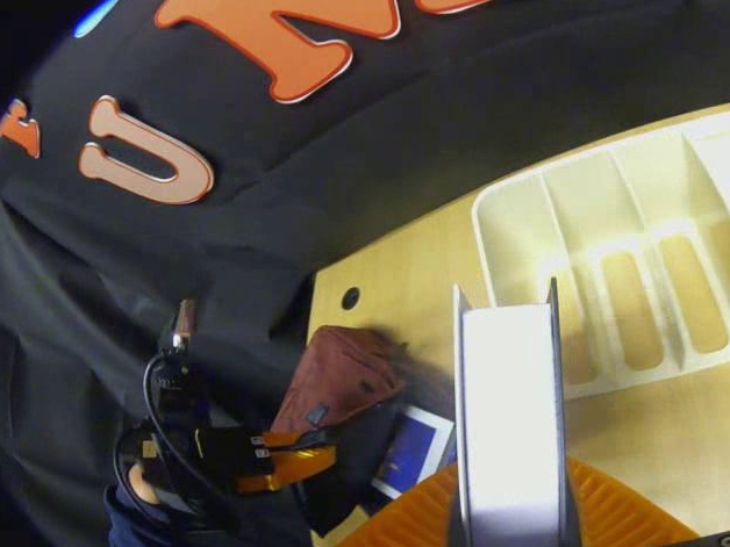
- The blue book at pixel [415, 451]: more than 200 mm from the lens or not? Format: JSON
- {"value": true}
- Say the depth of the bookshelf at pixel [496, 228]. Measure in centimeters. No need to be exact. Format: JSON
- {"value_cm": 41}
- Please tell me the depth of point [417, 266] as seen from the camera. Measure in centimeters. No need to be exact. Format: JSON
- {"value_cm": 67}
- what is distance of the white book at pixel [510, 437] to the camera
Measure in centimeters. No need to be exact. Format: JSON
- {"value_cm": 10}
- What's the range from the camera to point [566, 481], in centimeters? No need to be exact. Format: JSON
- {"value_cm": 9}
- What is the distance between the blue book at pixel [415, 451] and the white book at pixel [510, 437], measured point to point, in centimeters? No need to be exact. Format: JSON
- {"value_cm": 41}
